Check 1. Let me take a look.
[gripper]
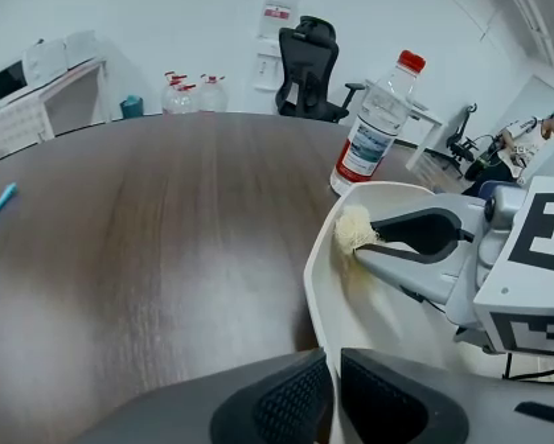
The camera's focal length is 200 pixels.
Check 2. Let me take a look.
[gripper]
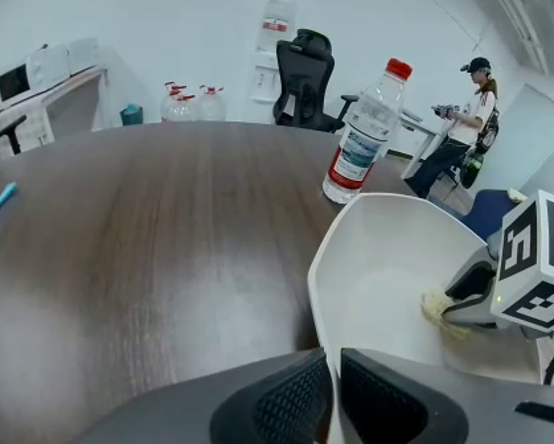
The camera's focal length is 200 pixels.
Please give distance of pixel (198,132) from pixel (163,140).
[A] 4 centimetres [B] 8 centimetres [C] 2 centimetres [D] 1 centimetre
[B] 8 centimetres
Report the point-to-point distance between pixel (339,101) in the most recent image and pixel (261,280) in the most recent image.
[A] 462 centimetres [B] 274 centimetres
[B] 274 centimetres
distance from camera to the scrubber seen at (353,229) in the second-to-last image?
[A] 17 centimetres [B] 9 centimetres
[A] 17 centimetres
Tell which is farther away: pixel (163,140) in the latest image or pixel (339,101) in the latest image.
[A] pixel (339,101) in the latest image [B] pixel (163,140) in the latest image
[A] pixel (339,101) in the latest image
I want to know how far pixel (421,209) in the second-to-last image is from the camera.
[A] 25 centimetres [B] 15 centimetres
[B] 15 centimetres
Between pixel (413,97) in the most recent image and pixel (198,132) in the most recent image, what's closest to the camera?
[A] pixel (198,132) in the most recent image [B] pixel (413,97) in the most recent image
[A] pixel (198,132) in the most recent image
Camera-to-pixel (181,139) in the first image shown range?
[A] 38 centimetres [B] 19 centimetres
[A] 38 centimetres
